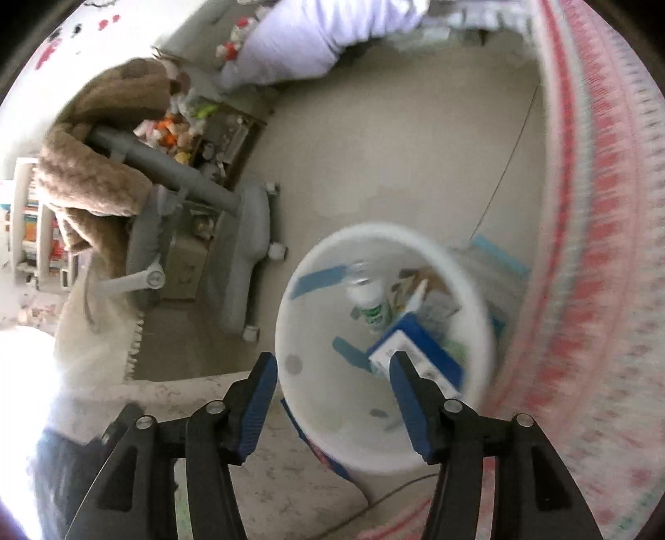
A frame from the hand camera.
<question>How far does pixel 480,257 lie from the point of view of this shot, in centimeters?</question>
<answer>30.5 cm</answer>
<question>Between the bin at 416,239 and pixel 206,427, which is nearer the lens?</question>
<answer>pixel 206,427</answer>
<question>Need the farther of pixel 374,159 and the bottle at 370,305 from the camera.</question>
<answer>pixel 374,159</answer>
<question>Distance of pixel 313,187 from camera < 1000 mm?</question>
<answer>yep</answer>
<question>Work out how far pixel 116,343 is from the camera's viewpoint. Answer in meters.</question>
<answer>0.508 m</answer>
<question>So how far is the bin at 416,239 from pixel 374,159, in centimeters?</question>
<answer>53.9 cm</answer>
